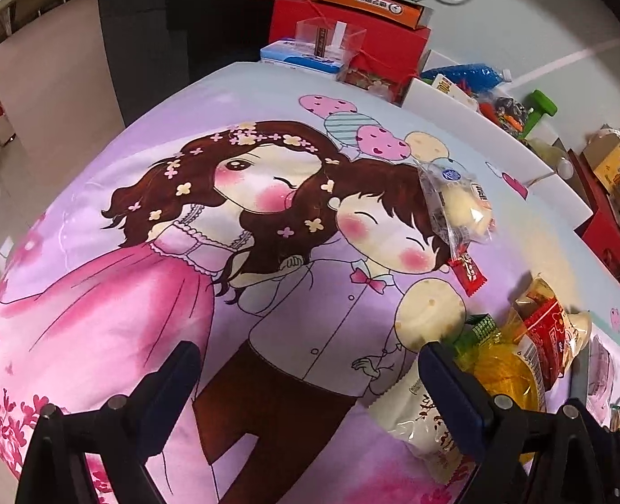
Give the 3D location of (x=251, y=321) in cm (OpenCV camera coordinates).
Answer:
(-3.8, 4.5, 17.1)

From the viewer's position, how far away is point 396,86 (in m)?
0.46

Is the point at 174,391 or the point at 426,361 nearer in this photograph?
the point at 174,391

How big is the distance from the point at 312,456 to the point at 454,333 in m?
0.14

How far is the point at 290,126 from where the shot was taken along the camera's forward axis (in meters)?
0.26

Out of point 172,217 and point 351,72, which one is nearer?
point 172,217

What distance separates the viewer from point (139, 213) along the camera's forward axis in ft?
0.63

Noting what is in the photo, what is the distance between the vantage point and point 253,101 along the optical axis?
282mm

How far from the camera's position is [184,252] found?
0.18 m

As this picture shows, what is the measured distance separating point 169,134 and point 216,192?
102 mm

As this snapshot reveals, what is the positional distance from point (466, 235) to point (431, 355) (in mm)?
156

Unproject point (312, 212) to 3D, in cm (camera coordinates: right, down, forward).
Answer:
(0.2, -3.1, 21.7)

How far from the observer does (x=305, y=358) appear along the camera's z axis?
166mm

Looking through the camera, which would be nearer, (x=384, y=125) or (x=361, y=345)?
(x=361, y=345)

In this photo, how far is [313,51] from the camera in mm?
391

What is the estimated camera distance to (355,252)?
205 mm

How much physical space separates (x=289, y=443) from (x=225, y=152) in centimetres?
23.3
